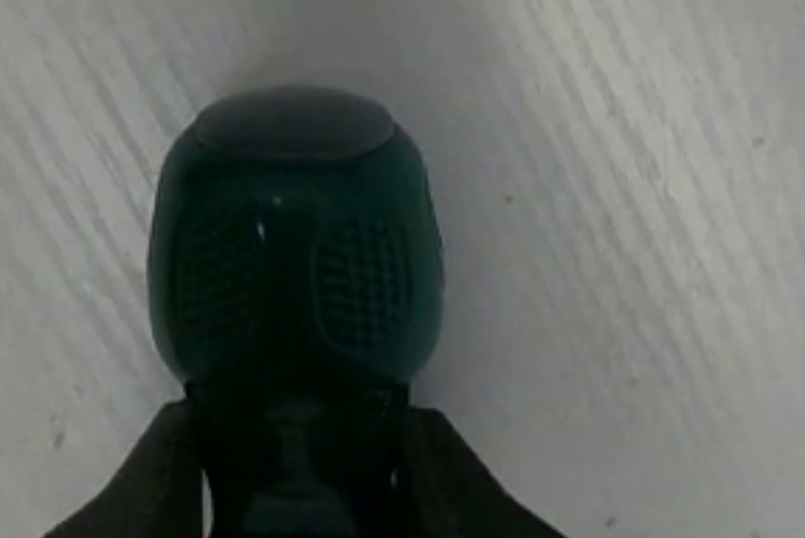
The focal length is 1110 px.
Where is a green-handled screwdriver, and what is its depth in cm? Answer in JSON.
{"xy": [294, 249], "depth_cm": 11.5}
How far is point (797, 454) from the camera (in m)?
0.149
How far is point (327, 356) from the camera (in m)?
0.119
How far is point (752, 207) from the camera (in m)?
0.139
